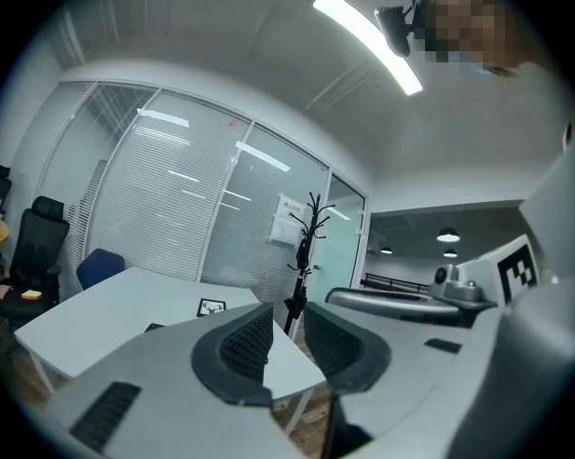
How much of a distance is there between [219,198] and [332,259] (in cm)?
149.0

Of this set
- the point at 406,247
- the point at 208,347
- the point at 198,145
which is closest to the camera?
the point at 208,347

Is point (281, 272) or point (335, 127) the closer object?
point (281, 272)

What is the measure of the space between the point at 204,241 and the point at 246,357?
45.19 inches

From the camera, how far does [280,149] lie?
138.3 cm

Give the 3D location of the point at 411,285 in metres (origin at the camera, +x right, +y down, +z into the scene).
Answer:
(4.836, 2.165, 4.174)

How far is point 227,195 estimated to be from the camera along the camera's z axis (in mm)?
1128

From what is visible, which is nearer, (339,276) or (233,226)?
(233,226)

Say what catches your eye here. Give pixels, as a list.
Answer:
- coat rack (307, 229)

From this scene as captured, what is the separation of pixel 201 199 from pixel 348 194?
1883 mm

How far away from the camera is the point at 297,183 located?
4.801 ft

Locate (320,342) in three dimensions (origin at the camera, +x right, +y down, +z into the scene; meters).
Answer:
(0.022, 0.075, 0.076)

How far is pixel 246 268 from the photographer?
46.55 inches

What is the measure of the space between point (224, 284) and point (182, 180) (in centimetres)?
93.3

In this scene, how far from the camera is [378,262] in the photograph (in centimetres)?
546.9

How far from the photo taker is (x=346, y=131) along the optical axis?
6.401 ft

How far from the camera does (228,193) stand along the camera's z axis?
113.1 centimetres

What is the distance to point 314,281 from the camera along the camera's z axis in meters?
1.641
